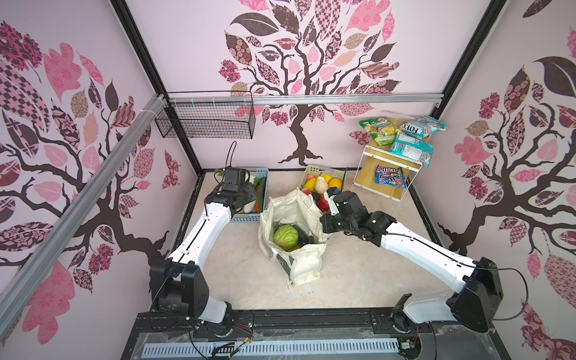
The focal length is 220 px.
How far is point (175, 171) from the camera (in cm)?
103.7
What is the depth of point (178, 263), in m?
0.43
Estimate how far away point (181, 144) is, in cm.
107.7
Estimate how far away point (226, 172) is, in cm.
64.2
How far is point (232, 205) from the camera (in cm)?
59.0
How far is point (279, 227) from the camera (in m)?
0.89
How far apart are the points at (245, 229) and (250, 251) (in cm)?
10.8
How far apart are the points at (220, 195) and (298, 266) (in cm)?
36.4
